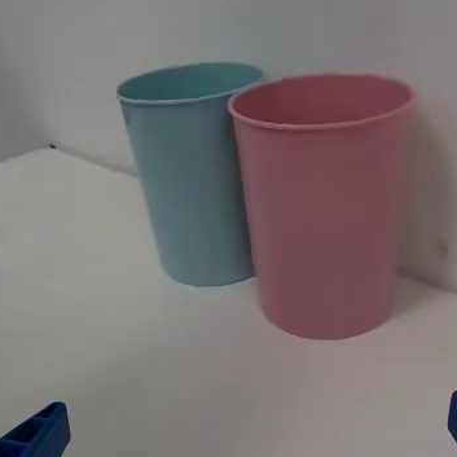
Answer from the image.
The estimated length of the pink bin @ <323, 179> is 268mm.
The width across the pink bin @ <323, 179> works out to 143mm.
